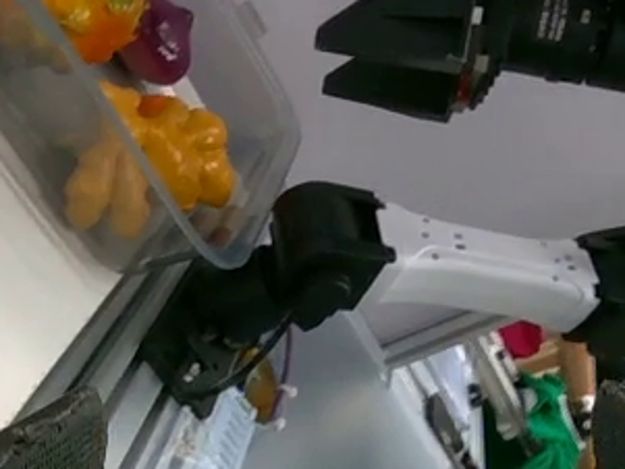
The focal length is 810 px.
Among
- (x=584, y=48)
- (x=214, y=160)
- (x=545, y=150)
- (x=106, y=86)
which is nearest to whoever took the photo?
(x=584, y=48)

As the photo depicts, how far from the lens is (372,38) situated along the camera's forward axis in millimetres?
426

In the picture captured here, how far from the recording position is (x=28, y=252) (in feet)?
1.539

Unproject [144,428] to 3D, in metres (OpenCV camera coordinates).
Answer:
(-0.101, 0.117, 0.486)

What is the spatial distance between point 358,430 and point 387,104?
377mm

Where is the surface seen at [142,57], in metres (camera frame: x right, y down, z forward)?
(-0.132, -0.137, 0.652)

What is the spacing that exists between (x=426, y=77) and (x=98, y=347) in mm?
262

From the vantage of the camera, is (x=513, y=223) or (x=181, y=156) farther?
(x=513, y=223)

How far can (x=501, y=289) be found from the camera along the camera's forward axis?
1.973ft

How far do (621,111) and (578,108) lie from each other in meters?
0.043

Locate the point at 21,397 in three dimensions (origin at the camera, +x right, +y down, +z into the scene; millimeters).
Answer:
(-147, 83, 413)

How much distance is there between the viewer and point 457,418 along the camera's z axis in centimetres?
111.7

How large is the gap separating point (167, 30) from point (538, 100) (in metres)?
0.383

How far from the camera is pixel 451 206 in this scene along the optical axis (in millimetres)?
889

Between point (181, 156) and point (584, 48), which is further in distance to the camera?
point (181, 156)

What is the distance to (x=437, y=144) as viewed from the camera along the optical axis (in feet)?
2.836

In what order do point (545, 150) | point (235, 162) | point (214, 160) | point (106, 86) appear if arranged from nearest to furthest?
point (106, 86)
point (214, 160)
point (235, 162)
point (545, 150)

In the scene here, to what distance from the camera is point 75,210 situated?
0.515m

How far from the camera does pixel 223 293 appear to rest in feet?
1.890

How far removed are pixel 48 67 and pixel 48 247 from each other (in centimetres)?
10.4

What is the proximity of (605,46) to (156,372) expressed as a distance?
33.3cm

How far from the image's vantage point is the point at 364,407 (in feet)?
2.710

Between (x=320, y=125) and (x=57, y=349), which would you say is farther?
(x=320, y=125)
